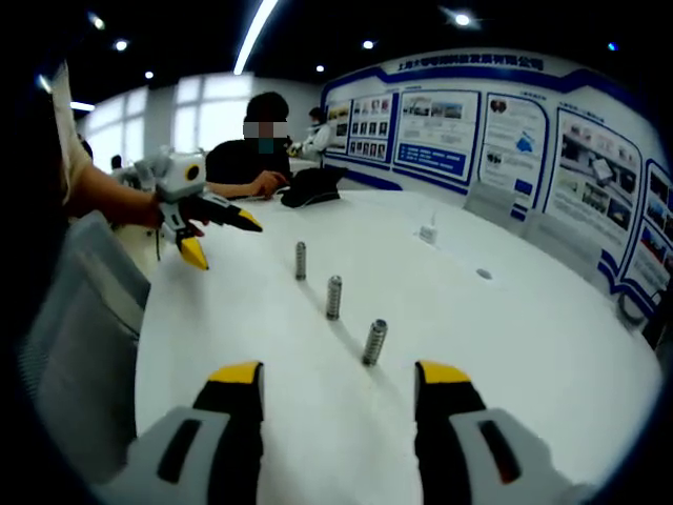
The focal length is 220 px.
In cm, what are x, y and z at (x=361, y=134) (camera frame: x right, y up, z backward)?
(34.2, 202.0, -312.5)

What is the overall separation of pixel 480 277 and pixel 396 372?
0.306 meters

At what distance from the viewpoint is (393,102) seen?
238.5 centimetres

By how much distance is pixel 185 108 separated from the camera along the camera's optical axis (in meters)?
2.734

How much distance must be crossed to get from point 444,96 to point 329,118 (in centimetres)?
264.2

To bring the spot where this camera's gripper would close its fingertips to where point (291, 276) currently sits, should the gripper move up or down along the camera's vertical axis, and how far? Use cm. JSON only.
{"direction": "up", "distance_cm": 3.7}

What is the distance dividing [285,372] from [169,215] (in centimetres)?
24.0

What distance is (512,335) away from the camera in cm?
24.2

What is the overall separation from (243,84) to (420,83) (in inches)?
133.95

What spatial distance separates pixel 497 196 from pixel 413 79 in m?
1.860

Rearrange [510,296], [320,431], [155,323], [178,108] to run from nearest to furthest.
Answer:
[320,431]
[155,323]
[510,296]
[178,108]

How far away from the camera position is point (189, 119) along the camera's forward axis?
9.508ft

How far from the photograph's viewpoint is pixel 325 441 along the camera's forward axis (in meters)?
0.133

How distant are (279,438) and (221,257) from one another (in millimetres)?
321

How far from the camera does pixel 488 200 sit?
157.0cm

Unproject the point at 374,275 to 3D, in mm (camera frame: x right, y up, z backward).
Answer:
(58, -24, -361)

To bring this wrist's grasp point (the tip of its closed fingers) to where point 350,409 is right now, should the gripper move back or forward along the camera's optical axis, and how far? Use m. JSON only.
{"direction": "forward", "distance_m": 0.036}

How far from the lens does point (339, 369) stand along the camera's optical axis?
0.657ft

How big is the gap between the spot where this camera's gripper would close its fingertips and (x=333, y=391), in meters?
0.078

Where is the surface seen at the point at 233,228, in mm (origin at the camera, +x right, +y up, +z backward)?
(-250, 75, -478)

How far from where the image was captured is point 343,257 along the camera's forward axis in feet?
1.326

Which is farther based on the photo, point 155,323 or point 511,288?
point 511,288

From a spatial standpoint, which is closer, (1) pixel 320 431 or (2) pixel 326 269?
(1) pixel 320 431

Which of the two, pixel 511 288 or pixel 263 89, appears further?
pixel 263 89

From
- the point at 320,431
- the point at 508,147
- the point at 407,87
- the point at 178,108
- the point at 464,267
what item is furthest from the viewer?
the point at 178,108

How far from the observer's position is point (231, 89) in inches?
118.90

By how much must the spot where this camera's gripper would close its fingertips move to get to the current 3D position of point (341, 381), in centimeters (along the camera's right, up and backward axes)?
(-0.3, -5.3, -6.2)
